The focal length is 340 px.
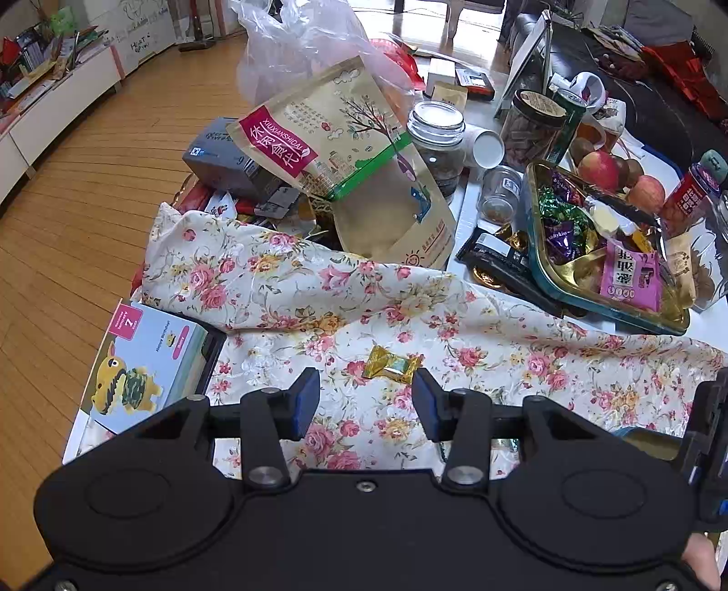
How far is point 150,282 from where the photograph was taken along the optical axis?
0.30 m

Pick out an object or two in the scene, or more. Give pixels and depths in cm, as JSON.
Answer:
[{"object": "toy box", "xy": [145, 358], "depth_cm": 26.8}, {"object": "floral cloth", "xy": [455, 328], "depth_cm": 33.3}, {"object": "large kraft snack pouch", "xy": [345, 150], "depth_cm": 28.7}, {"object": "gold-wrapped candy", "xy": [392, 363], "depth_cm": 30.9}, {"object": "plastic bag", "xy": [309, 41], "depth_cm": 25.7}]

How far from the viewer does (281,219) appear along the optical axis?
1.164 ft

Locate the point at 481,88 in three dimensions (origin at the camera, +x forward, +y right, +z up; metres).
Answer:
(0.507, 0.207, 0.377)

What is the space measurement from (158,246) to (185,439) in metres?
0.28

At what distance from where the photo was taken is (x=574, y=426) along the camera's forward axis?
0.246 feet

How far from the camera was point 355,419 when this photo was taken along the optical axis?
0.972 feet

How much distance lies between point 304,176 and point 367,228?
0.07 meters

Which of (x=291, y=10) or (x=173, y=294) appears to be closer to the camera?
(x=291, y=10)

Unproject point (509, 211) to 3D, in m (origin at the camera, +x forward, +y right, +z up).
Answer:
(0.387, 0.176, 0.105)

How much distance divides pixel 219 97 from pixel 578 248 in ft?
4.54

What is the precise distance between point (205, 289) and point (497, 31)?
2702 mm

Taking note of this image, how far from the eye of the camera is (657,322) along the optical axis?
0.31m

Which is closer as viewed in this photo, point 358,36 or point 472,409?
point 472,409

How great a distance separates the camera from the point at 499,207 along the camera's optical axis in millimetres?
388

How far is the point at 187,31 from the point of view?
4.709 ft

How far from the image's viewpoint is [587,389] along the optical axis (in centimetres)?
31.3

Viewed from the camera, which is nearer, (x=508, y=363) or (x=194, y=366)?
(x=194, y=366)
